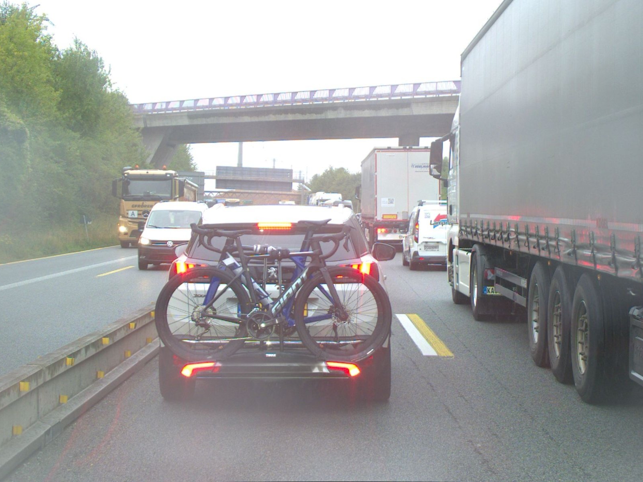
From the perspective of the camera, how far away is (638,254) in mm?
8984

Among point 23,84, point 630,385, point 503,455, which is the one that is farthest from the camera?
point 23,84

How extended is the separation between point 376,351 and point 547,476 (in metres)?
1.93

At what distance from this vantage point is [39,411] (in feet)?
26.7

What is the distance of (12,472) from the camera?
21.8 ft

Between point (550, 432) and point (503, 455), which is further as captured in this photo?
point (550, 432)

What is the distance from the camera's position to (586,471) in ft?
26.7

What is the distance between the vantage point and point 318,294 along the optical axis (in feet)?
31.3

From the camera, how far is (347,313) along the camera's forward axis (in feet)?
31.3

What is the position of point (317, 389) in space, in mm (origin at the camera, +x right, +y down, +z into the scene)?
(-27, 1008, 9445)

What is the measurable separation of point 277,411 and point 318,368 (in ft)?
1.41

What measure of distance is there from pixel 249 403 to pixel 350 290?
121 centimetres

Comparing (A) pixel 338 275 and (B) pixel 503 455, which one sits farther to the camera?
(A) pixel 338 275

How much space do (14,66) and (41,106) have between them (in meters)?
4.17

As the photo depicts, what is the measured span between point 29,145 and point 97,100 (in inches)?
1041

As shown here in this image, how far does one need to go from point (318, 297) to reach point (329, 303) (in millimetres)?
439

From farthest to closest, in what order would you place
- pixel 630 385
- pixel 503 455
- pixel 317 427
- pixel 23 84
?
pixel 23 84, pixel 317 427, pixel 503 455, pixel 630 385

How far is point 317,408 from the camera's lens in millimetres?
9478

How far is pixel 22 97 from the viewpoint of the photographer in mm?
65500

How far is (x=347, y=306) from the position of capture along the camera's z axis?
9550 mm

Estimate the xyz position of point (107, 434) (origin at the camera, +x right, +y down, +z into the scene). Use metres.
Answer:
(-1.47, 1.32, 9.46)

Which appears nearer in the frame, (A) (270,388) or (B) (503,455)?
(B) (503,455)

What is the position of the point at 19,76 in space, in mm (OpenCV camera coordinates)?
(-14412, -7833, 65917)
